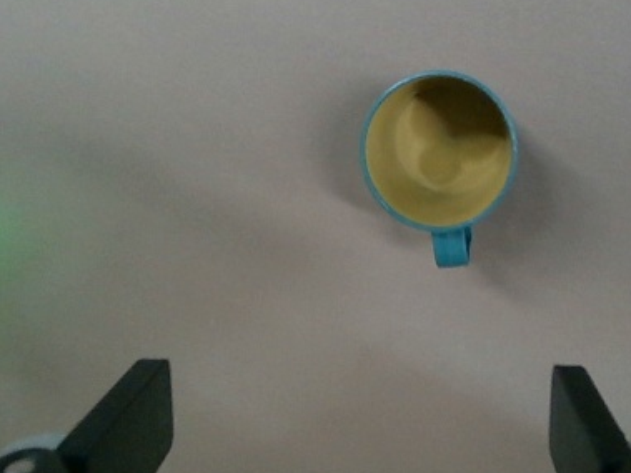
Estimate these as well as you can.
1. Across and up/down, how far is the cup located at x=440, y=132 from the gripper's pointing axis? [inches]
To line the gripper up with the cup located at x=440, y=132 in its own frame, it should move 1.4 in to the right and 2.1 in up.
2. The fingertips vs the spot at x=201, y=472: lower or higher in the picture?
In the picture, the fingertips appear higher than the spot at x=201, y=472.
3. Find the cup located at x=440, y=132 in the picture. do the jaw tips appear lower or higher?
The jaw tips are lower in the picture.
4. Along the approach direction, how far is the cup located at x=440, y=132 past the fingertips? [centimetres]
The fingertips would come level with the cup located at x=440, y=132 after a forward move of 26.8 cm.
